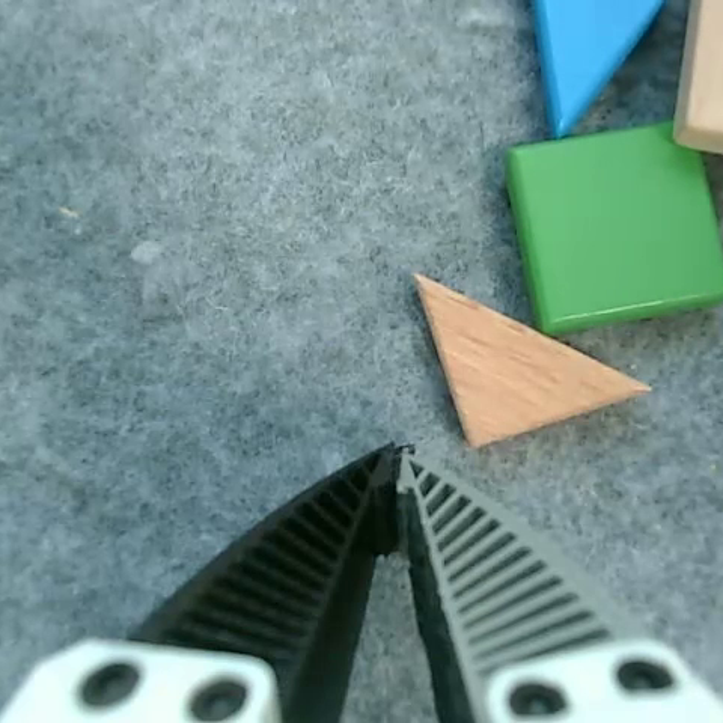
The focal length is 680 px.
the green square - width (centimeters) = 3.6
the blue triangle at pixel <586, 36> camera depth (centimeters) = 12.9
